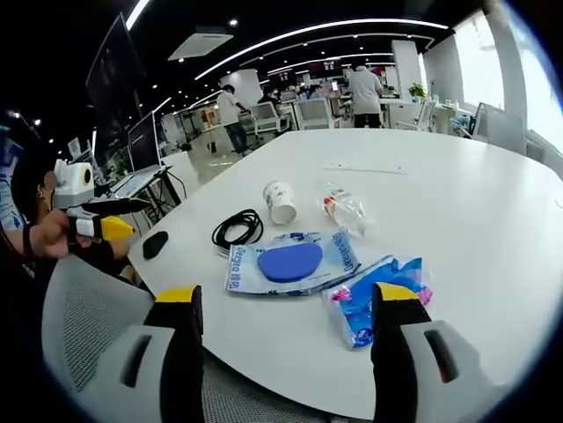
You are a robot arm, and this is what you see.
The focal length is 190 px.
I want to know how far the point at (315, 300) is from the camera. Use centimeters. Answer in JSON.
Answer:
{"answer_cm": 23.4}
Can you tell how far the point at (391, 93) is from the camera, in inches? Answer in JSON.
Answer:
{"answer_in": 152.8}
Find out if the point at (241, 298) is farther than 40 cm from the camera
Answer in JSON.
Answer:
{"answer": false}
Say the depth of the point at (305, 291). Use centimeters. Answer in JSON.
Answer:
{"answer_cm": 24.4}
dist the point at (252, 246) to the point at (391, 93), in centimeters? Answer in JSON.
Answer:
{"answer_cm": 573.0}
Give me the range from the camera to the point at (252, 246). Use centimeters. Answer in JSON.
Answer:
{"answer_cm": 34.8}
